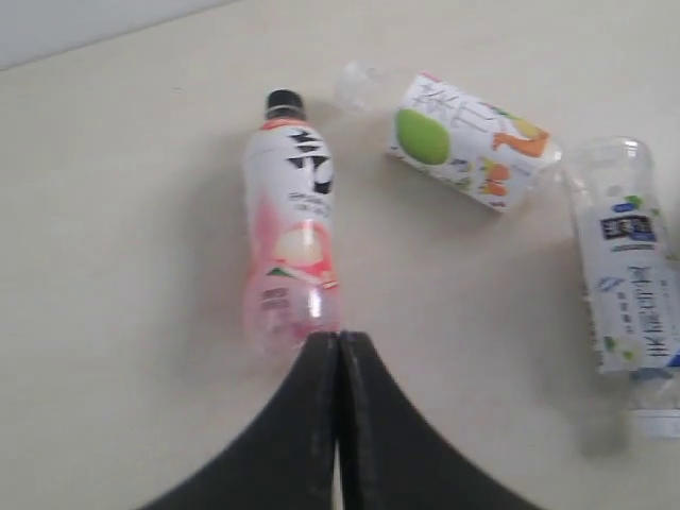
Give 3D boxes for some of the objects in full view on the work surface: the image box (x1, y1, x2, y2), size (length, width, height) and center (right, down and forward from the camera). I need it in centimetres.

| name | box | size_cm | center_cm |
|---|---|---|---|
| clear plastic bottle | [334, 62, 562, 212] | [19.5, 8.4, 6.2] | [7.4, -11.2, 42.5] |

